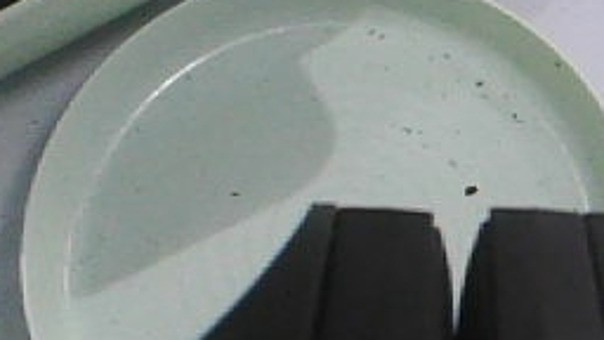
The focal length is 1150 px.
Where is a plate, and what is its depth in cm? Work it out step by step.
Pixel: (378, 88)
Opposite edges: (22, 242), (582, 81)
Size in the image = sqrt((582 - 22)^2 + (242 - 81)^2) = 583 px
True size ≈ 18.1 cm
Distance = focal length * true size / size in the image = 1150 * 18.1 / 583 = 35.7 cm
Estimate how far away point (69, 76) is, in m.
0.39
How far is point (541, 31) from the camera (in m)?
0.42
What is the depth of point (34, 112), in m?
0.38
